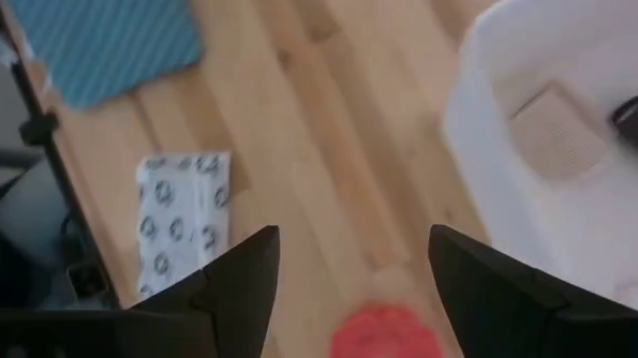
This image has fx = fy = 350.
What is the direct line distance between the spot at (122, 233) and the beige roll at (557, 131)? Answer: 511 mm or so.
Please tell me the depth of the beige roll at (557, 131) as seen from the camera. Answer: 319 mm from the camera.
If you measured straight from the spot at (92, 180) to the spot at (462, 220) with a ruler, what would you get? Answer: Around 468 mm, point to point.
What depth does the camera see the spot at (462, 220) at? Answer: Somewhere near 373 mm.
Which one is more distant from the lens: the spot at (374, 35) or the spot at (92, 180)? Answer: The spot at (92, 180) is the more distant one.
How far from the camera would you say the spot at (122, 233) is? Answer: 455 mm, roughly.
